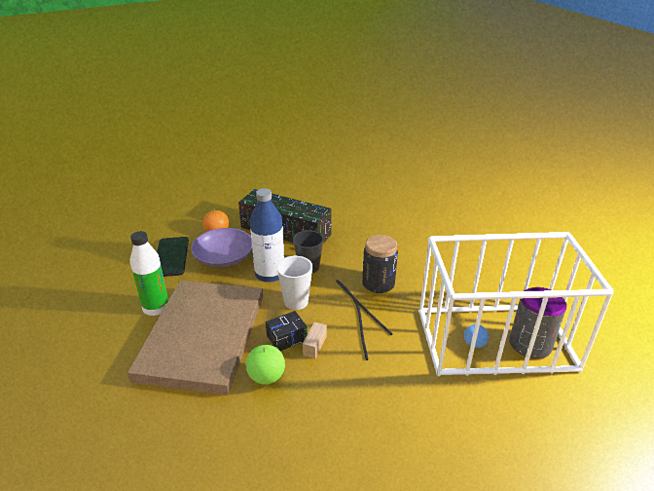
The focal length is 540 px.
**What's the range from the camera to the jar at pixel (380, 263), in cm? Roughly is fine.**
Around 108 cm.

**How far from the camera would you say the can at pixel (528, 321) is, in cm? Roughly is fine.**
Around 95 cm.

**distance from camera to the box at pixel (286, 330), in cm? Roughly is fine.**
Around 99 cm.

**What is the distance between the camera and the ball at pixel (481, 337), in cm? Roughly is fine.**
Around 98 cm.

